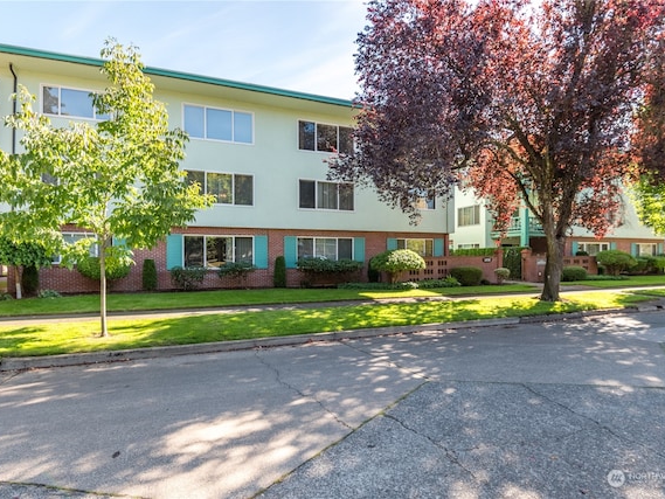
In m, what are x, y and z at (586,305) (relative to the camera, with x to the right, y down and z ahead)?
(8.36, 1.85, 13.66)

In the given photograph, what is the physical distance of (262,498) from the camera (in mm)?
2941

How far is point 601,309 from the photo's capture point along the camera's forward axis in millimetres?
13471

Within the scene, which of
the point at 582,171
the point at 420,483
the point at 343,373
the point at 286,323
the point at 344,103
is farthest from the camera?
the point at 344,103

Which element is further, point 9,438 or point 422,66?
point 422,66

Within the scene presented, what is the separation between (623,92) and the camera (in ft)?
38.9

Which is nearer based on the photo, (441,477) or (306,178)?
(441,477)

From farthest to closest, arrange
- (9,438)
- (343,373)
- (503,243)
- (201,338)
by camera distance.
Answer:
1. (503,243)
2. (201,338)
3. (343,373)
4. (9,438)

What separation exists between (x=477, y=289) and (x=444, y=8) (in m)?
12.4

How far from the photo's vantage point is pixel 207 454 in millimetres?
3608

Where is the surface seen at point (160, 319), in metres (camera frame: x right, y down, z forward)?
(-4.46, 1.82, 10.40)

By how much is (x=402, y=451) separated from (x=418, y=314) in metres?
8.14

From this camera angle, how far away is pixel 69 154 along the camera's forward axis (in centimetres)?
770

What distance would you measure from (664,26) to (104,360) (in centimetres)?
1551

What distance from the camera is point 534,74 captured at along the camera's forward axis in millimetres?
12095

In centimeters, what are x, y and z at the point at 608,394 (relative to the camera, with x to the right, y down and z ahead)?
(350, 184, 527)

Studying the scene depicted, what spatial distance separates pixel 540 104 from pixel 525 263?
16.2 m

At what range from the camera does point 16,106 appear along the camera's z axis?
15.2 meters

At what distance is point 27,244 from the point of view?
14148mm

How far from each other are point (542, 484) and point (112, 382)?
552 centimetres

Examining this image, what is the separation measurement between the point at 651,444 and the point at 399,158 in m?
9.03

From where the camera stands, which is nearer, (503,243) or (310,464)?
(310,464)

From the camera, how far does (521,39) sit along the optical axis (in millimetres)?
12249
